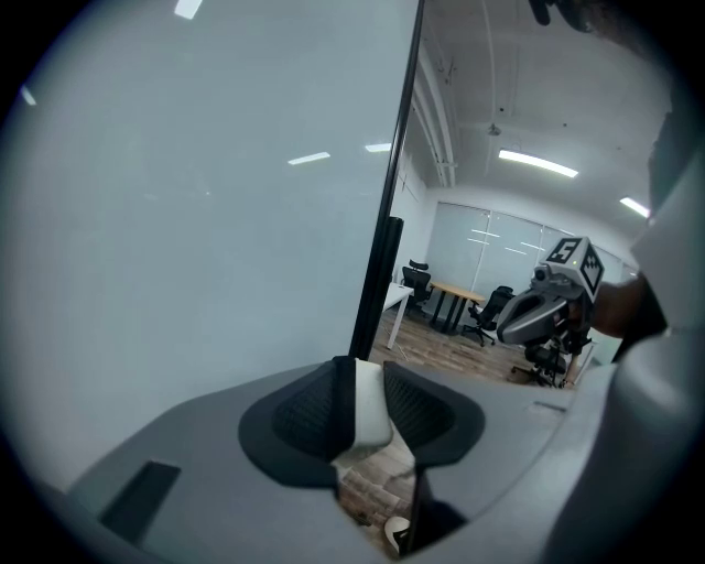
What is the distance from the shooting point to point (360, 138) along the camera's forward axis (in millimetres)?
98

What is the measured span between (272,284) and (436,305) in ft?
11.792

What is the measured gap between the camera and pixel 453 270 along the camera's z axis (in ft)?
10.585

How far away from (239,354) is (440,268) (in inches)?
150.77

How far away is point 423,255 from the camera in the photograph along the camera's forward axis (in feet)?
11.662

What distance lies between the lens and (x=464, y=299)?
2.796m

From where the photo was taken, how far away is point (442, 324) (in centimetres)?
307.0

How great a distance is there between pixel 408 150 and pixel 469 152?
178.8 centimetres

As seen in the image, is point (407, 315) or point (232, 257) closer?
point (232, 257)

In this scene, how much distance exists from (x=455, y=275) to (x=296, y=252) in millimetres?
3796

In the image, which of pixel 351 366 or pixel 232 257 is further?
pixel 351 366

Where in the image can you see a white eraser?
[371,413]

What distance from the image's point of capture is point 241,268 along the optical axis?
6.3 cm

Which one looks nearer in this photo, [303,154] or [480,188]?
[303,154]

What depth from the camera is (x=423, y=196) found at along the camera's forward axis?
3.080 metres

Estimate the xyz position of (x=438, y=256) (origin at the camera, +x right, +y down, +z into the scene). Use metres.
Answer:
(1.823, -0.545, 3.368)

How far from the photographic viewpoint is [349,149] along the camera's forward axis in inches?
3.68

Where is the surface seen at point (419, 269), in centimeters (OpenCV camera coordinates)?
(118.6, -21.9, 295.4)
